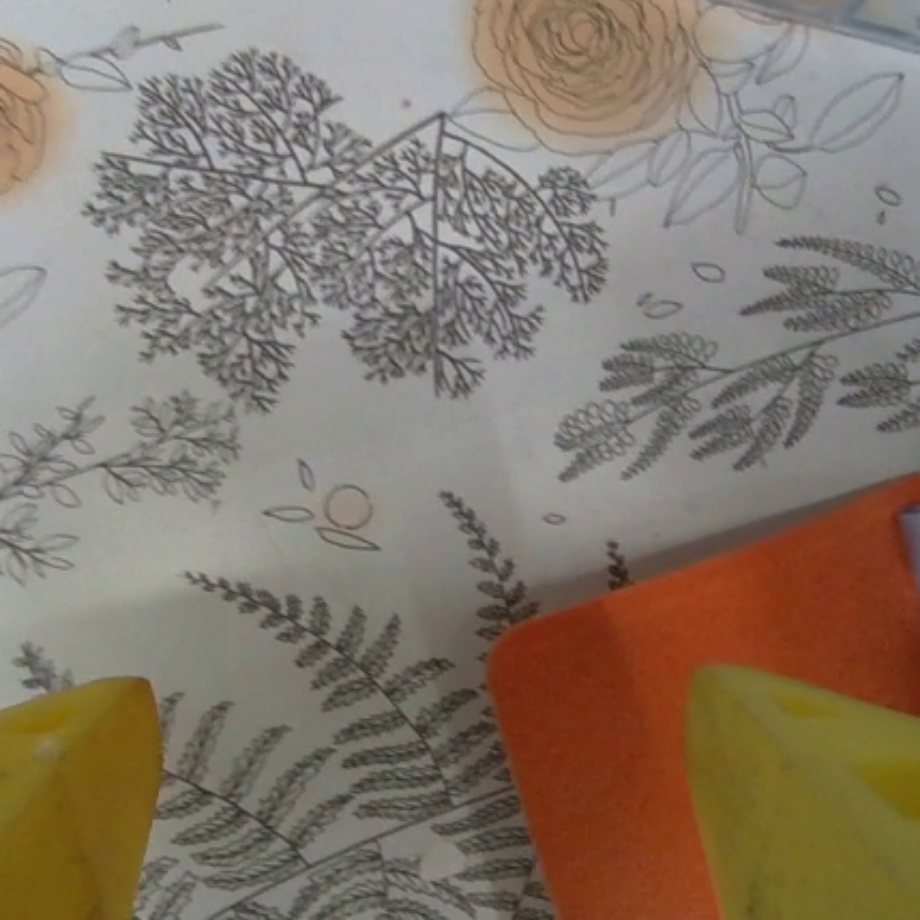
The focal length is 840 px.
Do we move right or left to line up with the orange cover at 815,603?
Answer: Right.
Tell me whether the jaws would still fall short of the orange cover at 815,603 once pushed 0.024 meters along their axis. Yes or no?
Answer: Yes.
